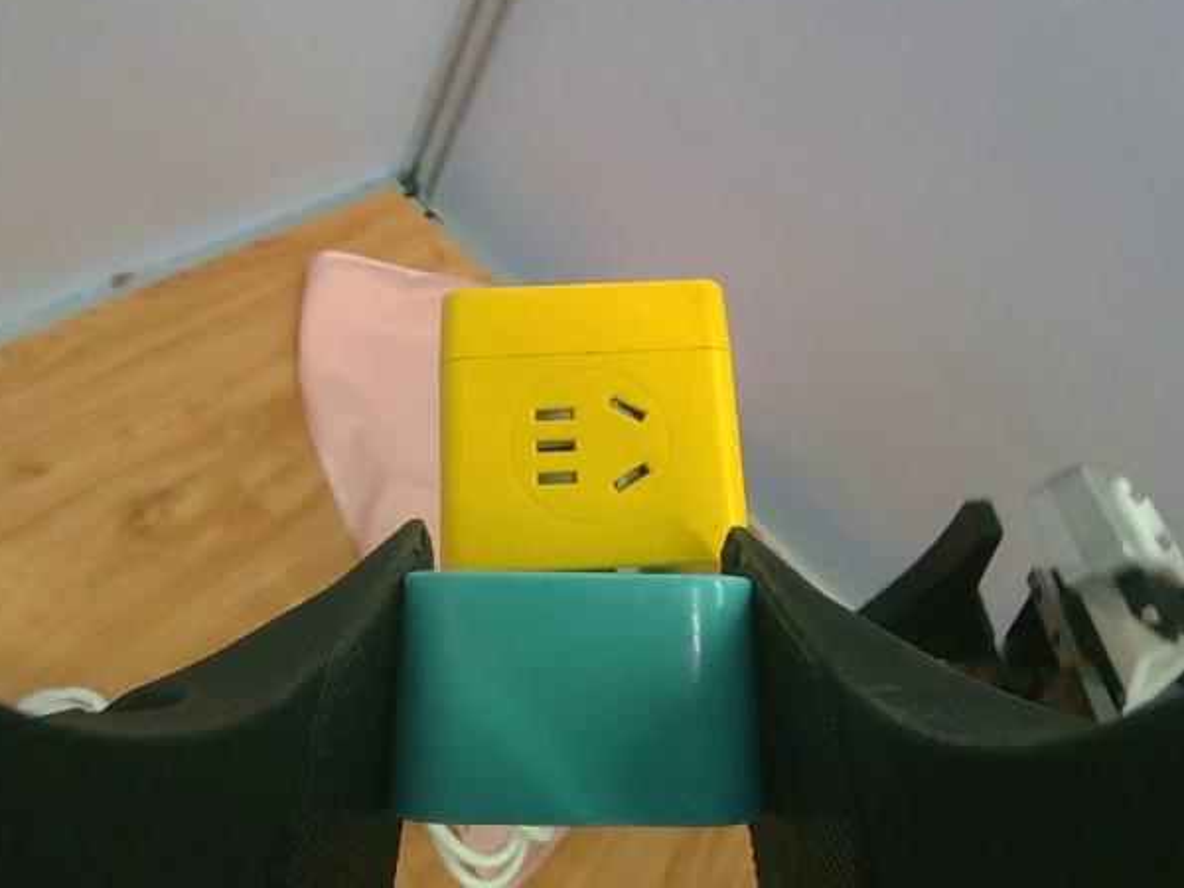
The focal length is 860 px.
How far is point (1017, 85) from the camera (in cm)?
52.8
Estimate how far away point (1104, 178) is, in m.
0.525
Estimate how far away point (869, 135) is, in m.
0.591
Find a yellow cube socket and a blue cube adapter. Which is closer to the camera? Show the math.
Yellow cube socket: pixel (591, 419), depth ≈ 14.4 cm
Blue cube adapter: pixel (573, 685), depth ≈ 10.3 cm
Depths: 10.3 < 14.4
Closer: blue cube adapter
